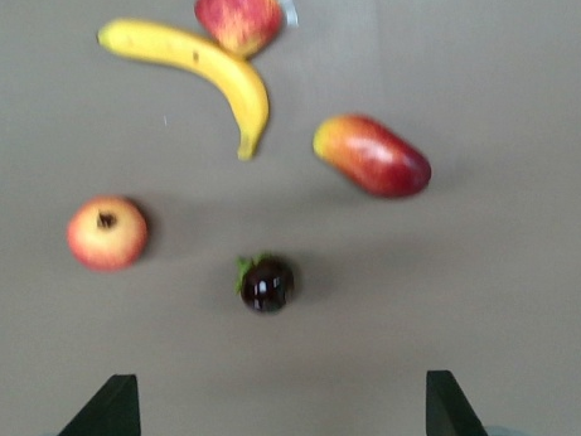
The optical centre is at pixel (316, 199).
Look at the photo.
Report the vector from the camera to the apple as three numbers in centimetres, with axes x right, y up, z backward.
(-6.6, 16.7, -43.3)

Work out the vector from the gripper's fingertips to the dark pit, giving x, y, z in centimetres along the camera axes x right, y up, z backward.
(-19.5, 4.2, -31.5)

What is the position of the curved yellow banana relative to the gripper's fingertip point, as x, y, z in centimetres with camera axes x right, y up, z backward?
(-9.9, 19.2, -30.4)

